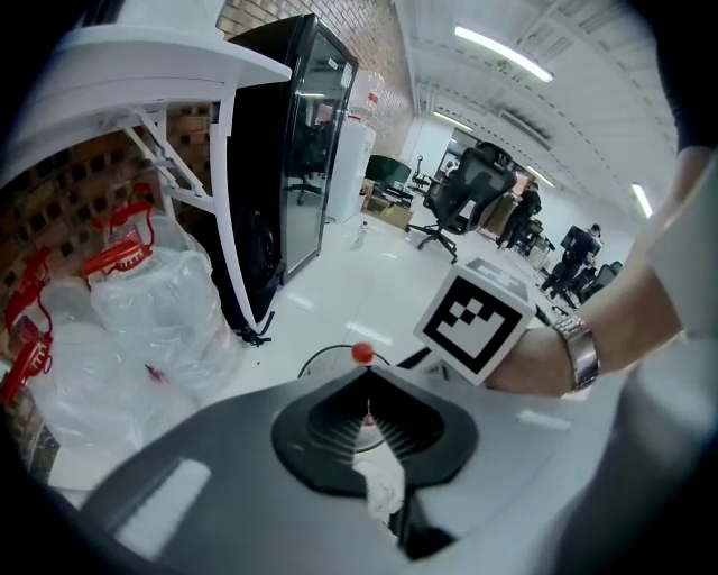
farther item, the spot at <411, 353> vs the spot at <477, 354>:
spot at <411, 353>
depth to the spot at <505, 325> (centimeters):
8.5
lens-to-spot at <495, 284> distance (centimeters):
9.2
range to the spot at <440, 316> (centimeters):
11.4
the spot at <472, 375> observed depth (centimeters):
9.4
